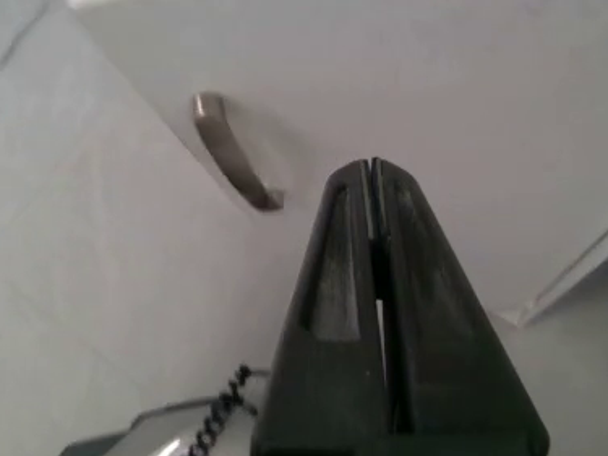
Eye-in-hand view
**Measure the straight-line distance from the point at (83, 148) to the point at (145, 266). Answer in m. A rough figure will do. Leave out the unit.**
0.36

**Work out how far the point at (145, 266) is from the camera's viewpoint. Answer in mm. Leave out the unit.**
1160

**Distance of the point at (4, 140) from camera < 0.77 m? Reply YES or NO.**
NO

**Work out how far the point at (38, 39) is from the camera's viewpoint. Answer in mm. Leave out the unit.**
1407

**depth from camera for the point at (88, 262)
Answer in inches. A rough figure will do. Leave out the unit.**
47

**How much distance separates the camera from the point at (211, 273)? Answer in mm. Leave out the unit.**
1118

